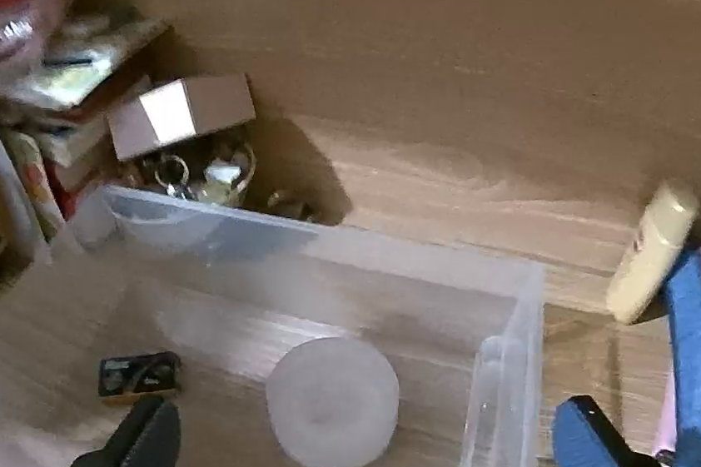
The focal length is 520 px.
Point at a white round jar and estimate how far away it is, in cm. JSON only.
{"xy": [333, 415], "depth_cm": 23.6}
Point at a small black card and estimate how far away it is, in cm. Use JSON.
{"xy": [137, 376], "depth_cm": 26.4}
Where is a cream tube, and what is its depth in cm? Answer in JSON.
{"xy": [652, 255], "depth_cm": 27.9}
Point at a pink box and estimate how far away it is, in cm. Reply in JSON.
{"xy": [186, 114], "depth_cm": 27.9}
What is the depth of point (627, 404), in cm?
27.9
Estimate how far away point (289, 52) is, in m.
0.31
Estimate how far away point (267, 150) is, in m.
0.37
